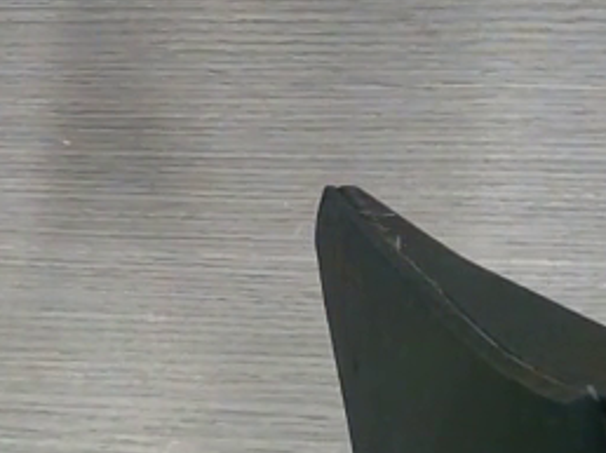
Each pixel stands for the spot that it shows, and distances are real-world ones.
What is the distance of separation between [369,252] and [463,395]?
34mm

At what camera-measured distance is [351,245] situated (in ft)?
0.432

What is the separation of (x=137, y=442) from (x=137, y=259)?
0.057 metres

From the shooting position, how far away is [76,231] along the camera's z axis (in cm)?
28.3

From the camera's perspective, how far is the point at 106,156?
28.0 cm

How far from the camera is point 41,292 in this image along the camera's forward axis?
0.284 m

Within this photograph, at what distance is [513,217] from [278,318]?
0.077 metres

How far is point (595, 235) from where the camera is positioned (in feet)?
0.969

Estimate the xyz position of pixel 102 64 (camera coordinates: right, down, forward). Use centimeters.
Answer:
(-6.2, -5.0, 27.6)

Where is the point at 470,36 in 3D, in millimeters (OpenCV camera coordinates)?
(50, -58, 284)

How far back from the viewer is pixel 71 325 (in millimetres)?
287

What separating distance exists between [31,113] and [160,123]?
41 millimetres

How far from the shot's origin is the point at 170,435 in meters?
0.294

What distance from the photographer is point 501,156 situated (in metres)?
0.290

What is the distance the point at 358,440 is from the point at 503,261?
0.172 metres

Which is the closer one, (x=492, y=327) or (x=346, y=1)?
(x=492, y=327)

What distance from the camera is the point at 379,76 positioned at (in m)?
0.284

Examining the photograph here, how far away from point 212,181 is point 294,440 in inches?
3.27

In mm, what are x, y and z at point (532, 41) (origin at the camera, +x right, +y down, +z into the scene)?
(68, -56, 286)

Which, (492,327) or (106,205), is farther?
(106,205)

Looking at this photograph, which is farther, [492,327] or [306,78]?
[306,78]
